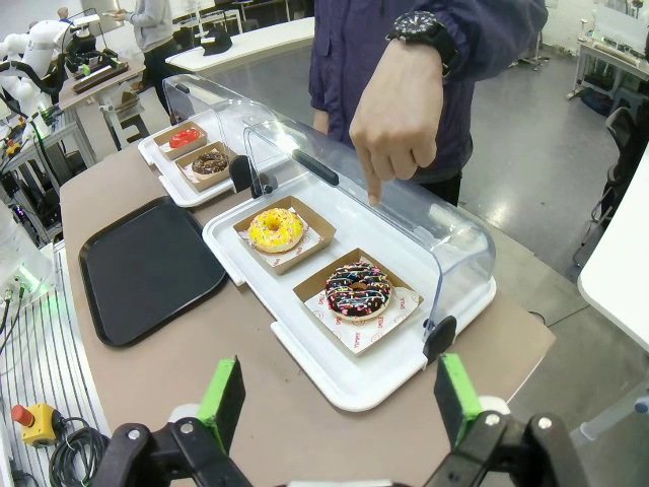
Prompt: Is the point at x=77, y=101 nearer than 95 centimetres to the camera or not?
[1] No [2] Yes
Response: 1

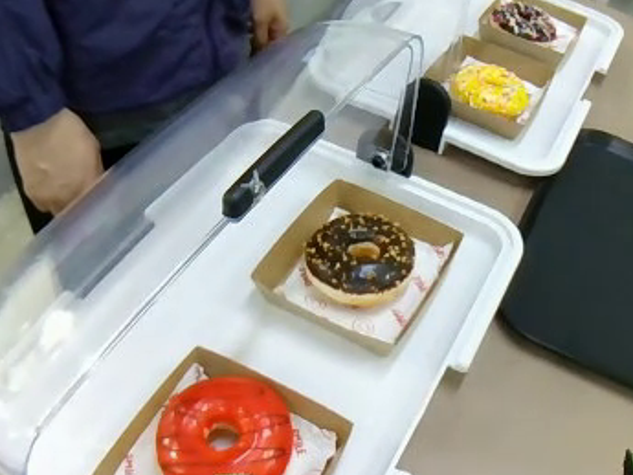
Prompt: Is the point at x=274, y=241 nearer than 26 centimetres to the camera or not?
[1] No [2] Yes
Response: 1

